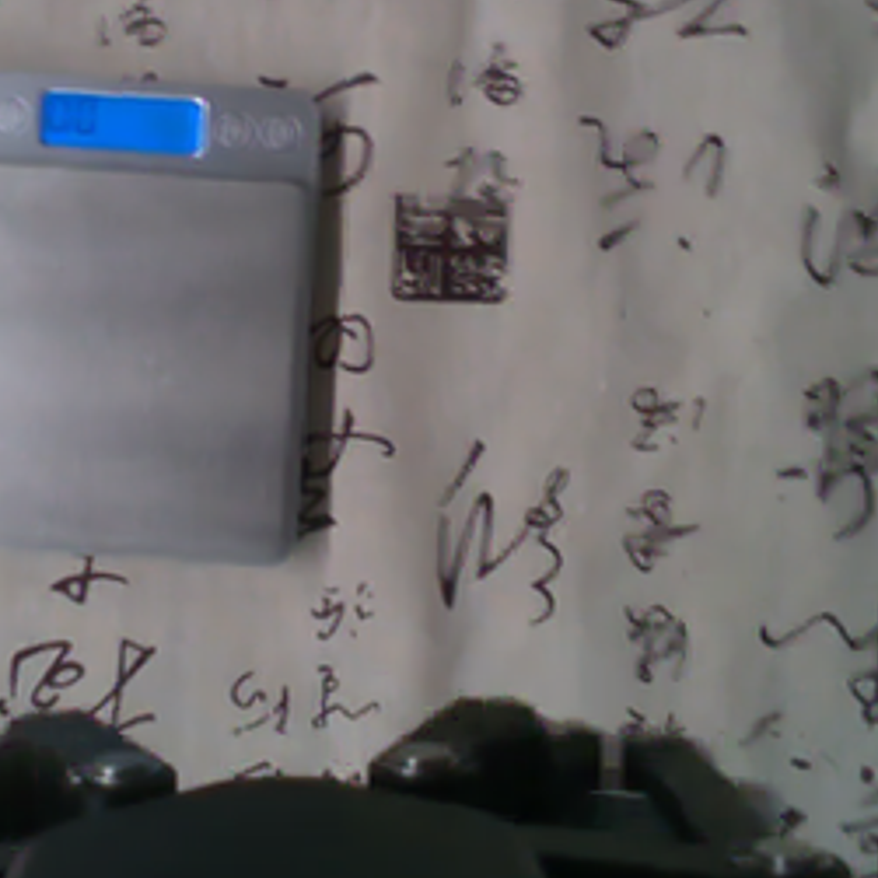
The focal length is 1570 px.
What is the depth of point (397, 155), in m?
0.416
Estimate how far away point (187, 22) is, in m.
0.418
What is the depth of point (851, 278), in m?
0.415
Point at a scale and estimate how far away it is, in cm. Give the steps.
Position in the image: (117, 197)
Opposite edges: (96, 550), (124, 86)
Apparent span = sqrt((124 - 96)^2 + (550 - 86)^2) = 465 px
Real span ≈ 12.1 cm
Distance from the camera = focal length * real span / apparent span = 1570 * 12.1 / 465 = 40.9 cm
